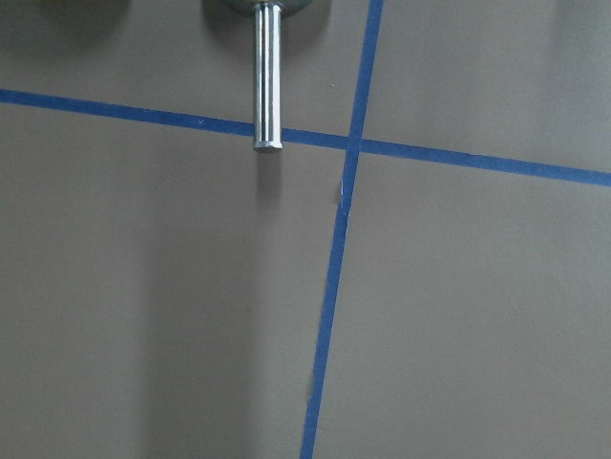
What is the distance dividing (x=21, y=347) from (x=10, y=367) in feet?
0.063

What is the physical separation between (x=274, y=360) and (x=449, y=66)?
0.264 m

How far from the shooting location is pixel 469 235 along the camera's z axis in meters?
0.342

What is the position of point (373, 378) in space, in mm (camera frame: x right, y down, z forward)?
(53, 119, 350)

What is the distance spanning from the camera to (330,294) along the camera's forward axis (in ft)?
1.136

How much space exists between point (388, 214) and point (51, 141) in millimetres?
267

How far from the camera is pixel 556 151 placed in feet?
1.104

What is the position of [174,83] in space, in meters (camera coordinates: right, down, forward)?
(-0.101, -0.110, 0.338)

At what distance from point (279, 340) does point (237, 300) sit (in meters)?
0.046

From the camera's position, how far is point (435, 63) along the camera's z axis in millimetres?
334

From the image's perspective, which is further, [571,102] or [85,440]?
[85,440]

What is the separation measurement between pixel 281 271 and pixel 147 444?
0.178 m

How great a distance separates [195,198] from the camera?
1.126 ft

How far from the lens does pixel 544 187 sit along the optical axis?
0.339 m

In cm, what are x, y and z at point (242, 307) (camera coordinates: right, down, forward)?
(-5.1, 6.3, 34.8)

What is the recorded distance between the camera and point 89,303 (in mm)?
350

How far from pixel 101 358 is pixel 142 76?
223 mm

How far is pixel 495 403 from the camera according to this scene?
0.350m

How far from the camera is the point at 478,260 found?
343 millimetres
